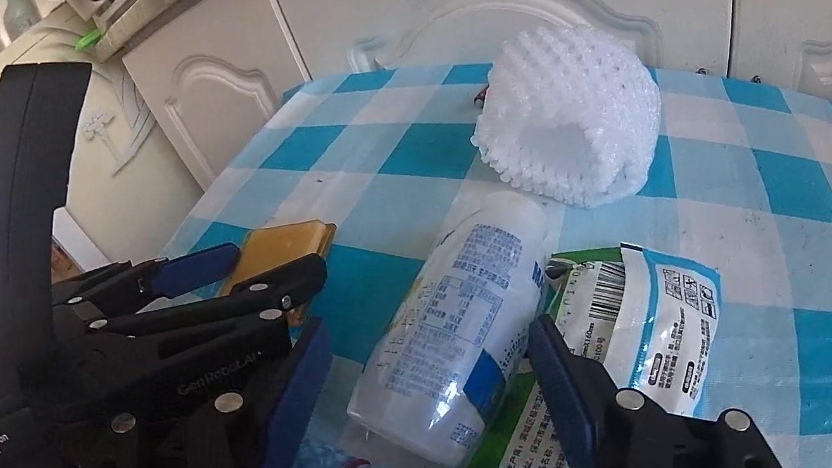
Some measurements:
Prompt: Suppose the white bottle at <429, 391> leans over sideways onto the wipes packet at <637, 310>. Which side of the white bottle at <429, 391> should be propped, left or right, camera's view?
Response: right

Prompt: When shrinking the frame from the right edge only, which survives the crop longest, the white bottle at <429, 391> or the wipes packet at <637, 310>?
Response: the white bottle

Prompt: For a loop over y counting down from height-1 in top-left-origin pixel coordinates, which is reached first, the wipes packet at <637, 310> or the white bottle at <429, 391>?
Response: the white bottle

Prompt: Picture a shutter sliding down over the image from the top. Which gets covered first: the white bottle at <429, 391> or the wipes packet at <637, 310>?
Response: the wipes packet

